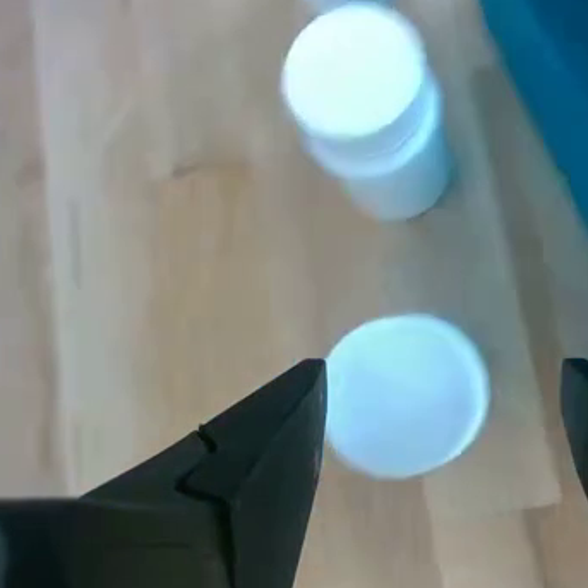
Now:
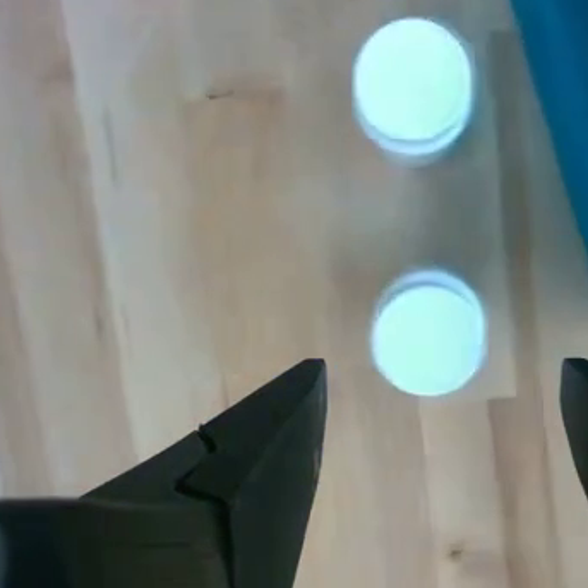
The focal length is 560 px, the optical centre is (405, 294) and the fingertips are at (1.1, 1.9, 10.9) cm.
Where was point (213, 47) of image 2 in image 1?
[182, 124]
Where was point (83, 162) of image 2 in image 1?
[45, 256]
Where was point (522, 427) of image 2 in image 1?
[576, 556]
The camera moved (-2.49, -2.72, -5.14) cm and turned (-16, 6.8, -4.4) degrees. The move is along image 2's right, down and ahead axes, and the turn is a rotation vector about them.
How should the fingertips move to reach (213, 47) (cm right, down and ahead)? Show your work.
In image 1: (182, 124)
Lens distortion: small
Without the rotation = (182, 124) rotated by (16, -6.8, 4.4) degrees = (83, -111)
Shift in y = -111 - 47 = -158 px
Pixels from centre = -111 - 294 = -405 px
Depth = (focal length * move down - pixels from centre * move ahead) / shift = (560 * (-2.72) - (-405) * (-5.14)) / (-158) = (-1523.2 - 2081.7) / (-158) = -3604.9 / (-158) = 22.8 cm
Right of the camera ~ -7.9 cm
Down from the camera ~ -10.2 cm
From the fingertips = (right, down, depth) - fingertips = (-7.9, -10.2, 22.8) - (1.1, 1.9, 10.9) = (-9.0, -12.1, 11.9) cm
Between the fingers? no
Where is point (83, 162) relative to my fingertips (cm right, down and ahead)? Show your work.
In image 1: (45, 256)
Lens distortion: small
Without the rotation = (45, 256) rotated by (16, -6.8, 4.4) degrees = (-78, 43)
Shift in x = -78 - 83 = -161 px
Pixels from centre = -78 - 405 = -483 px
Depth = (focal length * move right - pixels from centre * move ahead) / shift = (560 * (-2.49) - (-483) * (-5.14)) / (-161) = (-1394.4 - 2482.62) / (-161) = -3877.02 / (-161) = 24.1 cm
Right of the camera = (x - centre x) * depth / focal length = (83 - 405) * 24.1 / 560 = -13.9 cm
Down from the camera = (y - centre y) * depth / focal length = (162 - 294) * 24.1 / 560 = -5.7 cm
From the fingertips = (right, down, depth) - fingertips = (-13.9, -5.7, 24.1) - (1.1, 1.9, 10.9) = (-15.0, -7.6, 13.2) cm
Between the fingers? no
